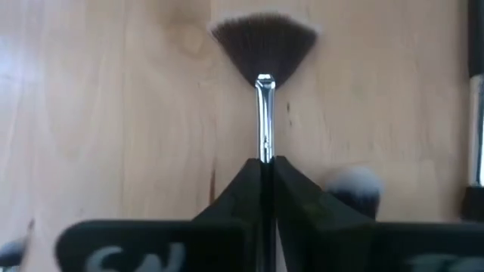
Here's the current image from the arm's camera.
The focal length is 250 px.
### As seen by the hand camera, should the hand move up or down to line up on the fan brush near x=264, y=45?
up

### How far in front of the end effector tip, along its axis, is the fan brush near x=264, y=45? Use centimetres. Roughly is fine.
2

